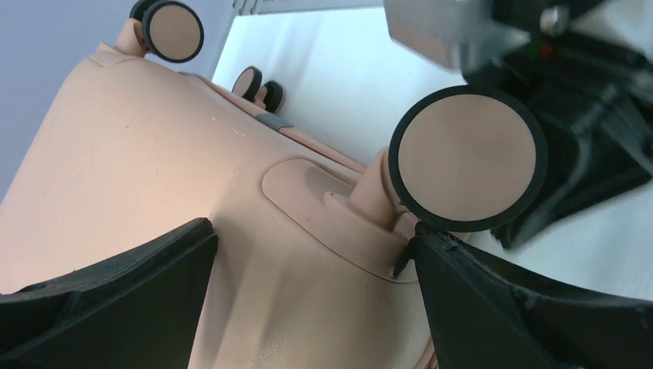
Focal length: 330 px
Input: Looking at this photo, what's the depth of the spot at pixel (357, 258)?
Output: 0.132 m
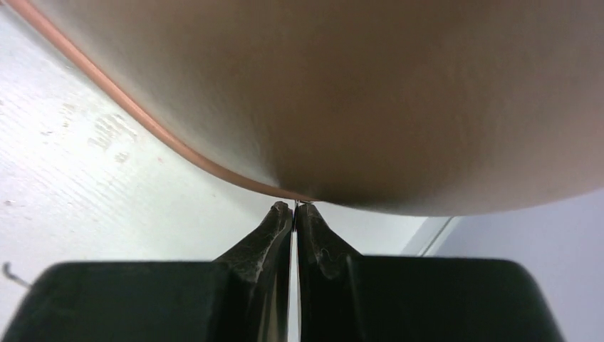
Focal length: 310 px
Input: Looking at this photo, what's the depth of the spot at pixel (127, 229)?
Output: 0.214 m
